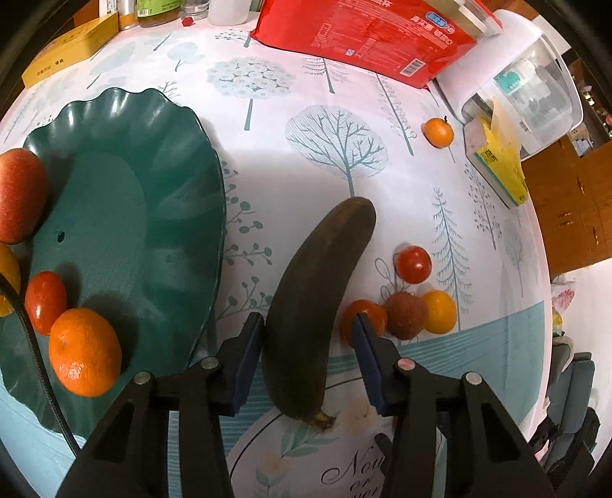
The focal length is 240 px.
**Q: distance between the blackened banana at pixel (318, 307) and the dark green plate at pixel (153, 199)?**
About 114 millimeters

**what depth is the spot at (120, 266) at**
About 105 millimeters

**Guess how far the blackened banana at pixel (318, 307) is from the lens.**
About 113 millimeters

**Compute the norm of the vector from the spot at (217, 233) to the spot at (288, 216).**
About 56 millimeters

**If I drew a straight line from the spot at (415, 238) to the spot at (472, 122), how long would it be?**
About 301 millimeters

**Is the spot at (415, 238) more remote from the camera than the dark green plate at pixel (153, 199)? Return a boolean.**
True

**How far off is the spot at (217, 233) from whoever took this picture?**
About 108 millimeters

**Could you figure out which of the spot at (419, 111) and the spot at (288, 216) is farther away?**
The spot at (419, 111)

